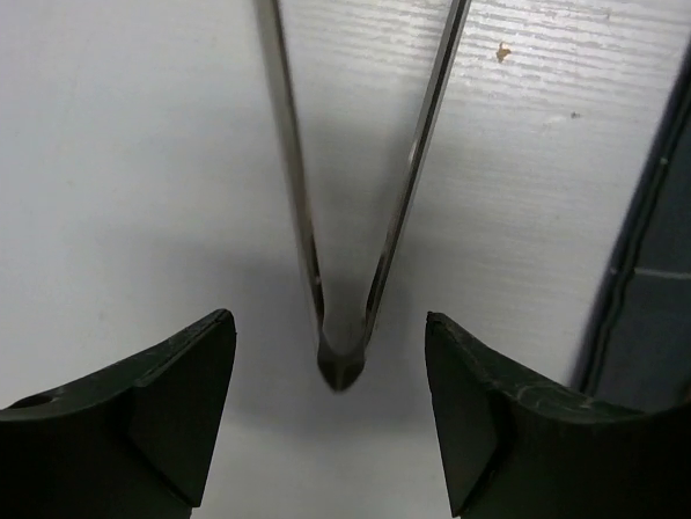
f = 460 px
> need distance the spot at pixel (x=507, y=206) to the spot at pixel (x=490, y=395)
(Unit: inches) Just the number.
3.6
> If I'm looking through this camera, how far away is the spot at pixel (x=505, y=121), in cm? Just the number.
14.8
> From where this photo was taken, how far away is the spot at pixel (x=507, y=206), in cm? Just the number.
15.6
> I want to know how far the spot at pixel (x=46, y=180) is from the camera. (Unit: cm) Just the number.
17.7
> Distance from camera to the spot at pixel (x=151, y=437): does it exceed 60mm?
Yes
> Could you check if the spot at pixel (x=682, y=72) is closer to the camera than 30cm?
Yes
